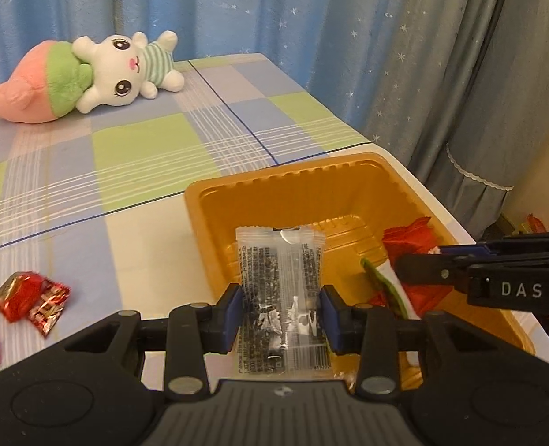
deeper of the spot at 363,57 and the spot at 282,365 - The spot at 363,57
the spot at 471,148 observed depth - 43.7 inches
the spot at 471,148 → the spot at 296,288 length - 49.9 inches
distance from camera to the spot at 296,288 - 5.9 inches
the spot at 531,191 camera range - 47.4 inches
the spot at 85,41 camera depth - 15.8 inches
